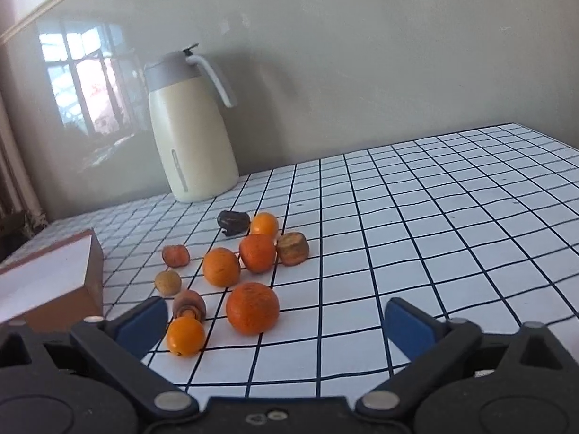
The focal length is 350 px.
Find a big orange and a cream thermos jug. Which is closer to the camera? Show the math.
Big orange: at (252, 308), depth ≈ 26.1 cm
Cream thermos jug: at (190, 133), depth ≈ 58.5 cm
Compare the depths: 26.1 < 58.5
Closer: big orange
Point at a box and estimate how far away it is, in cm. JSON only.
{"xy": [27, 293], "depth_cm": 43.5}
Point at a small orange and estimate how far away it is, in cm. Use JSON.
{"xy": [185, 336], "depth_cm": 25.7}
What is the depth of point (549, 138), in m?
0.474
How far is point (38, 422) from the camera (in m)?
0.042
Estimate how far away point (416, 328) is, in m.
0.103
